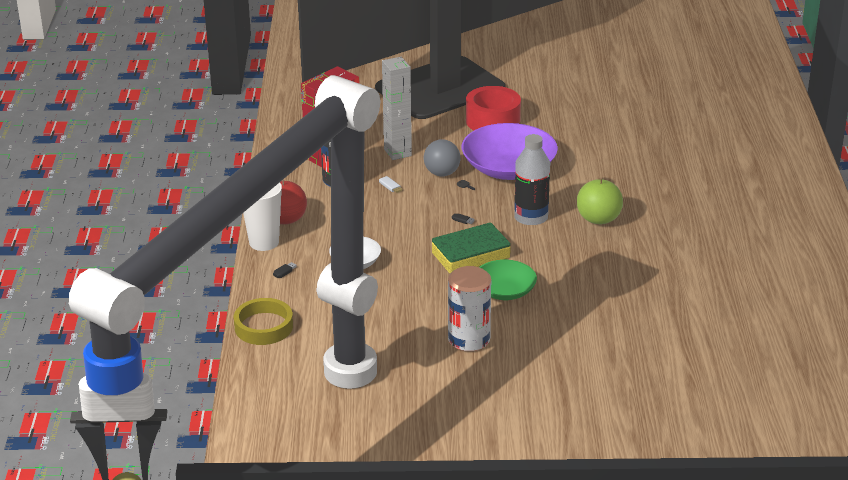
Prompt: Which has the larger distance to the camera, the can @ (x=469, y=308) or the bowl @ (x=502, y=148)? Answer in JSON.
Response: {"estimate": "bowl"}

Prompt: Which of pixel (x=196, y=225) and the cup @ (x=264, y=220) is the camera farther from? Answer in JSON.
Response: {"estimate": "cup @ (x=264, y=220)"}

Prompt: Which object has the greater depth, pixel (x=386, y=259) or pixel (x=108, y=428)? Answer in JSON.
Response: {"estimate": "pixel (x=108, y=428)"}

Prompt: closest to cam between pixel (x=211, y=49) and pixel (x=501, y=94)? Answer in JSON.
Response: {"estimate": "pixel (x=501, y=94)"}

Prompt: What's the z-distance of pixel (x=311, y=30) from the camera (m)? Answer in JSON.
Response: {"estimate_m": 3.02}

